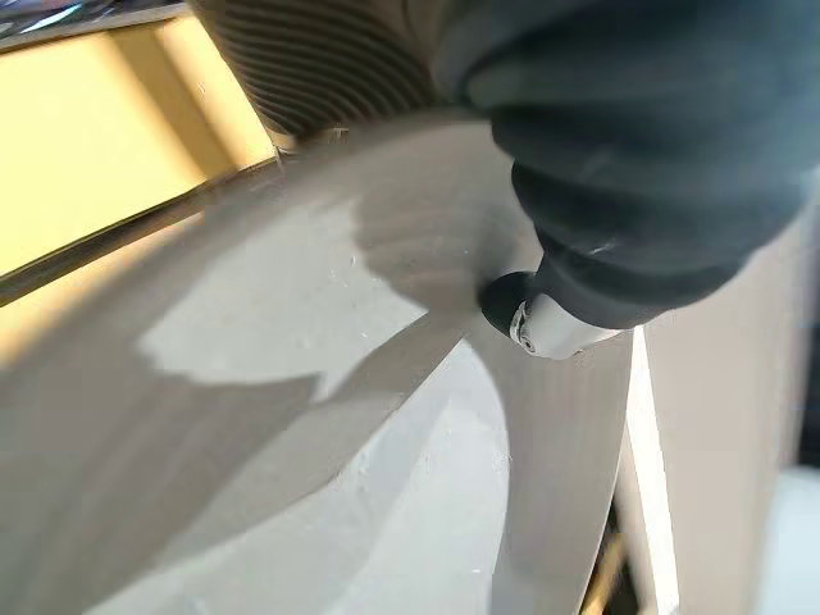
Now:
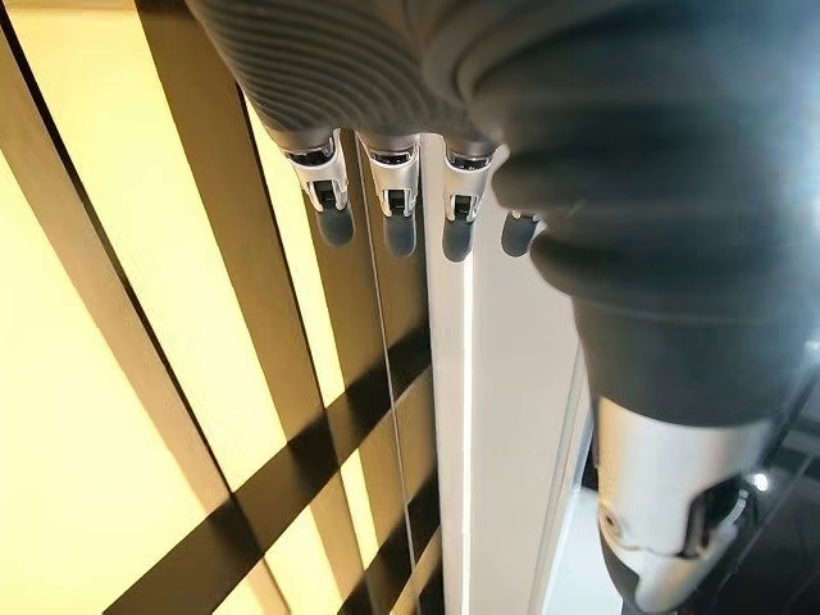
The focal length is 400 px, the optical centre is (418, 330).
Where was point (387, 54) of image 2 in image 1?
on the gripper
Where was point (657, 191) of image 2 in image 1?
on the gripper
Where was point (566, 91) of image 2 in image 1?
on the gripper
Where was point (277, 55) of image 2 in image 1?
on the gripper
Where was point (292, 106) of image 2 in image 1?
on the gripper
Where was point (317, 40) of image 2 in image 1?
on the gripper
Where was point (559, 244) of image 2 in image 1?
on the gripper
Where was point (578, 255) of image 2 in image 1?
on the gripper
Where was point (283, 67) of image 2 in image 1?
on the gripper
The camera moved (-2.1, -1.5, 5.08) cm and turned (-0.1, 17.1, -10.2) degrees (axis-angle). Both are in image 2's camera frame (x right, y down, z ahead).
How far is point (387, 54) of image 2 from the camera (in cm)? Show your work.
In image 1: it moves with the camera, so can't triangulate
Estimated depth ≈ 6.9 cm
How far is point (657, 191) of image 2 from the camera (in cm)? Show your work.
In image 1: it moves with the camera, so can't triangulate
Estimated depth ≈ 5.5 cm
